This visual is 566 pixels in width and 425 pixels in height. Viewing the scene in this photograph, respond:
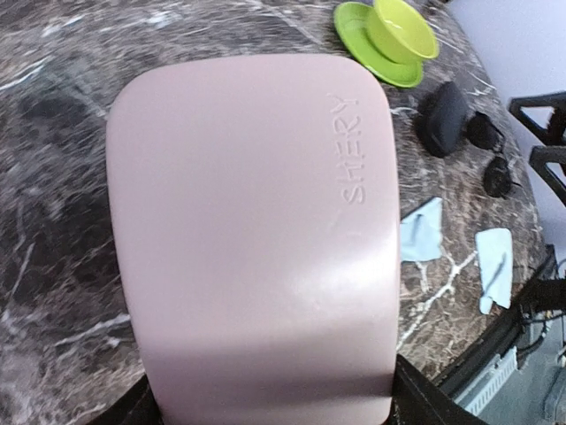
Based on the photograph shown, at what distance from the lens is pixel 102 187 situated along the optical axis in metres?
0.20

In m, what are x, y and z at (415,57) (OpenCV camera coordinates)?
(0.181, -0.201, 0.329)

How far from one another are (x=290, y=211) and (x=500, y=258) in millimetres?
491

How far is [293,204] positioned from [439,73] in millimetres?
522

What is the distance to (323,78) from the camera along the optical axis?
6.3 centimetres

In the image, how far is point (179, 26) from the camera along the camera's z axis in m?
0.26

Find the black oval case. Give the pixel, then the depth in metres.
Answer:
(442, 117), 0.339 metres

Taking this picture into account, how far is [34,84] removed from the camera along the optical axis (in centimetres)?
19.2

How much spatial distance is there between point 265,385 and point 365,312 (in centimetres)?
3.0

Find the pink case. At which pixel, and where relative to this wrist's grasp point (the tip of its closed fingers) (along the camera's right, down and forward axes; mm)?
(256, 230), offset (-7, -50, -29)

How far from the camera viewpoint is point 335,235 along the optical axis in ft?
0.21

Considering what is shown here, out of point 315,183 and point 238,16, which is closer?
point 315,183

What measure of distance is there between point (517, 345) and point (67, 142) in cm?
69.0

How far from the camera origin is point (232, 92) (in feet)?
0.20

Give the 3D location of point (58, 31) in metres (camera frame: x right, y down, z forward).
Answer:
(-0.212, -0.178, 0.207)

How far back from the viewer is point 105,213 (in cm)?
20.3

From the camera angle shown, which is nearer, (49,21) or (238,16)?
(49,21)

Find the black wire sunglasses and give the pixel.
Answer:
(497, 181)

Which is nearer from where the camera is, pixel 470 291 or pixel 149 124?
pixel 149 124

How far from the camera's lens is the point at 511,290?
0.40 m
